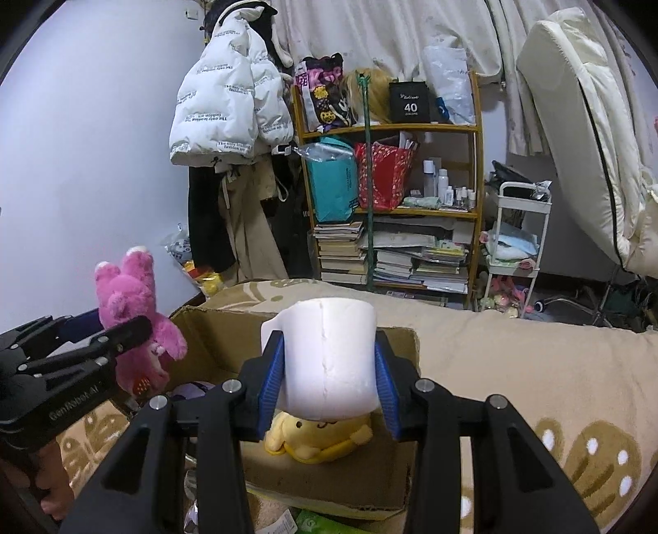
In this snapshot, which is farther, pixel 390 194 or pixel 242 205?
pixel 242 205

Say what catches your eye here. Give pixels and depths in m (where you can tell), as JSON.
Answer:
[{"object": "yellow plush toy", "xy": [317, 436], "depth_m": 0.184}, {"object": "beige patterned blanket", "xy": [535, 370], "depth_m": 0.236}, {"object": "box", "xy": [214, 337], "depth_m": 0.264}, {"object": "white cart", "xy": [518, 246], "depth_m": 0.685}, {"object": "leaning mattress", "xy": [584, 123]}, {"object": "wooden shelf", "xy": [395, 212], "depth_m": 0.919}]

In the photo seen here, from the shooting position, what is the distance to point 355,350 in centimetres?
9.5

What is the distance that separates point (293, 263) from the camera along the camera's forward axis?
117.0 centimetres

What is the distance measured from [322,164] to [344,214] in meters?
0.216

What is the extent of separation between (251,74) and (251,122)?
0.688 feet

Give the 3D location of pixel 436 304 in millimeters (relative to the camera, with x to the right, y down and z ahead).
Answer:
(466, 134, 1011)

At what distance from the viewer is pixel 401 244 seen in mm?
982

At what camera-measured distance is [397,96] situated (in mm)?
722

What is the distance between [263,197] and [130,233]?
62.2 cm

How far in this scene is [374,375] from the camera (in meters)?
0.097

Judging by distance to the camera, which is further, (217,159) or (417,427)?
(217,159)

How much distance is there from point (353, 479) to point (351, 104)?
3.543 feet

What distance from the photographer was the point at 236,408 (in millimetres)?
66

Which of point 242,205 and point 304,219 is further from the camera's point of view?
point 304,219

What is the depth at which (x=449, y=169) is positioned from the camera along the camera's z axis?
0.945m

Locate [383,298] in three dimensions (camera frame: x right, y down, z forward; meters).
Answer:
(0.100, 0.047, 0.452)

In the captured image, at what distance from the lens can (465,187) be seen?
878 millimetres
